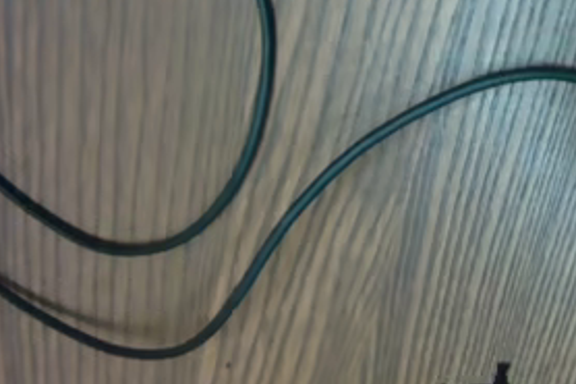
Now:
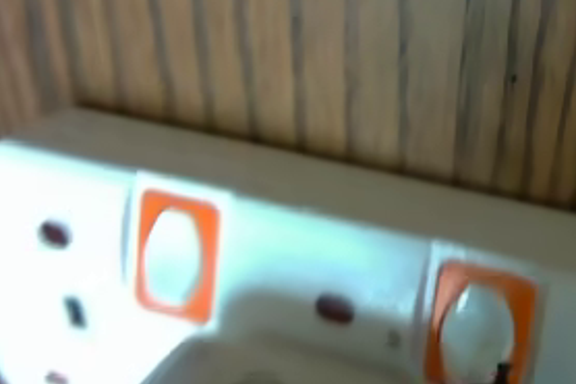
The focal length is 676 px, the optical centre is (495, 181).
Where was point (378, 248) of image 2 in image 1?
out of view
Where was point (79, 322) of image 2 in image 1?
out of view
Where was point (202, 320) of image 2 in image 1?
out of view
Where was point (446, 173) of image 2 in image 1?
out of view
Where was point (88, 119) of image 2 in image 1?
out of view
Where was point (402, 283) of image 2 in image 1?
out of view
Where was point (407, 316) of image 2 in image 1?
out of view
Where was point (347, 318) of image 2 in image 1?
out of view
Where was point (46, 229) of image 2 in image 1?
out of view
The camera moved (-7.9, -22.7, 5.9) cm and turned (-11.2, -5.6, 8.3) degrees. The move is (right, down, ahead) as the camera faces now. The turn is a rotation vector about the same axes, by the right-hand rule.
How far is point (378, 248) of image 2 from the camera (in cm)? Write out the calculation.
Match in image 1: out of view, so can't triangulate
Estimated depth ≈ 10.4 cm
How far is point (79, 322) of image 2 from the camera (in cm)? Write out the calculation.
Match in image 1: out of view, so can't triangulate
Estimated depth ≈ 12.4 cm
